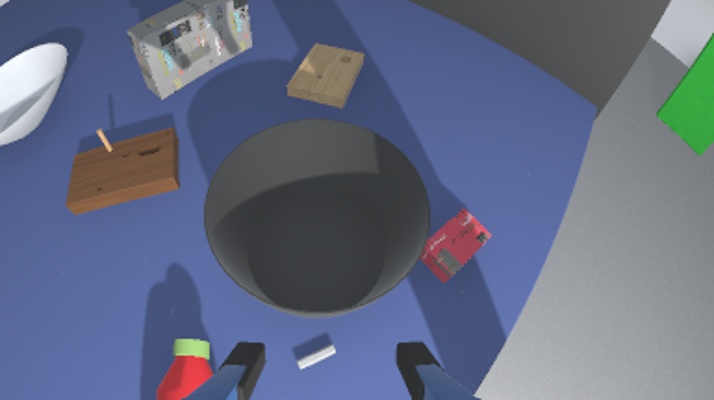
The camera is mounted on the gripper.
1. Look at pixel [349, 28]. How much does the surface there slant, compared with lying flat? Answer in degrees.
0°.
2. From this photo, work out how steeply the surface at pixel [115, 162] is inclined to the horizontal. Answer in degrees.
2°.
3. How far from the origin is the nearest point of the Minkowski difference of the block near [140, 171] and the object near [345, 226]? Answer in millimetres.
93 mm.
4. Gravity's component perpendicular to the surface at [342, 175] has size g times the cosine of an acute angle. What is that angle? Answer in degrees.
76°.
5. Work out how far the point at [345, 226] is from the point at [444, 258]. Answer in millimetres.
101 mm.
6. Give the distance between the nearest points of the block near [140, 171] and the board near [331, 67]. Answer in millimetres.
153 mm.
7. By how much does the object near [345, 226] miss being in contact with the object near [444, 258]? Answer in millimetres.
25 mm.
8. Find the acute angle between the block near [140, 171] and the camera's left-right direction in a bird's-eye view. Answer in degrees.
18°.
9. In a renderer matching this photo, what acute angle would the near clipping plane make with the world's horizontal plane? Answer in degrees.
34°.
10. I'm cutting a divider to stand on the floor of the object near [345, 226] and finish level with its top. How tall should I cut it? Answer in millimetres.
86 mm.
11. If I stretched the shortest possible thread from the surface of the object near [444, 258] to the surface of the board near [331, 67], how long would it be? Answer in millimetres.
200 mm.
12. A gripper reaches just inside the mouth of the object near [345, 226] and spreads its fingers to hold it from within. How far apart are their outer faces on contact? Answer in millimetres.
170 mm.
